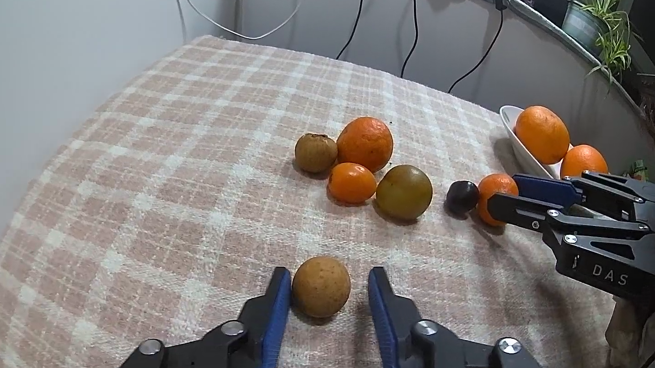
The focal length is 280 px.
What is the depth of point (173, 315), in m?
0.10
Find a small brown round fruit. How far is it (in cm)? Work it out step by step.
Position in the image: (321, 283)
Endpoints: (292, 287), (350, 287)
Span in the image = 350 - 292 = 58 px
Physical span ≈ 2.4 cm
Distance from the camera = focal length × physical span / span in the image = 280 × 2.4 / 58 = 11.6 cm
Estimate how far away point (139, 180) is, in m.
0.14
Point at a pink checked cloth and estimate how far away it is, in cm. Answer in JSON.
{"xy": [163, 217], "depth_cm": 13.2}
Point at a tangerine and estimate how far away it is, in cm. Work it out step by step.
Position in the image: (364, 141)
Endpoints: (340, 134), (392, 151)
Span in the image = √((392 - 340)² + (151 - 134)²) = 55 px
Physical span ≈ 3.5 cm
Distance from the camera = focal length × physical span / span in the image = 280 × 3.5 / 55 = 17.8 cm
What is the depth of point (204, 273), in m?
0.12
